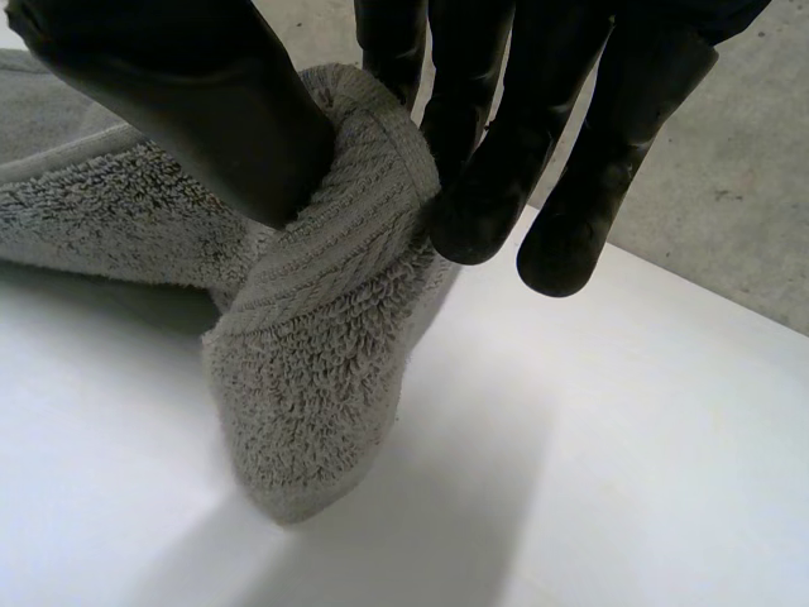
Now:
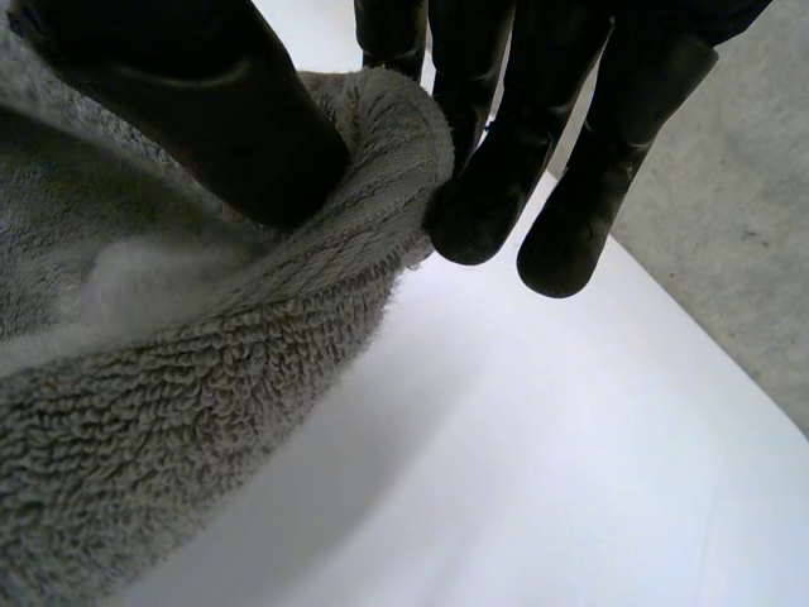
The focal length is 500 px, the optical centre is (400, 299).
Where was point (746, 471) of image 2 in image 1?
out of view
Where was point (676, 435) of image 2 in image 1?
[751, 386]
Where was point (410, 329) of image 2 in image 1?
[468, 351]
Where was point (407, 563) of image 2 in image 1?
[576, 571]
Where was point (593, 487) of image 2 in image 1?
[707, 450]
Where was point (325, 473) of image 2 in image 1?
[454, 503]
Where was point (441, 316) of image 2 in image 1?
[491, 334]
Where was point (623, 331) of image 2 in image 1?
[653, 311]
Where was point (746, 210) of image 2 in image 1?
[709, 174]
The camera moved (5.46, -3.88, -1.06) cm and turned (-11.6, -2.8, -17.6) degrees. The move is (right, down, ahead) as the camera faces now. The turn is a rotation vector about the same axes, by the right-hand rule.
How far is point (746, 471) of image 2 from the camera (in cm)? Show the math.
Same point in image 1: out of view, so can't triangulate
Depth ≈ 45.5 cm
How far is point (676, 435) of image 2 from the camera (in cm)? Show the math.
Same point in image 1: (751, 386)
Lens distortion: small
Corrected for the turn = (751, 386) rotated by (11.6, 2.8, 17.6) degrees = (747, 392)
Parallax in x = 747 − 676 = 71 px
Pixels from centre = 747 − 400 = 347 px
Depth = (focal length × move right − pixels from centre × move ahead) / parallax = (500 × 5.46 − 347 × (-1.06)) / 71 = (2730 − (-367.82)) / 71 = 3097.82 / 71 = 43.6 cm
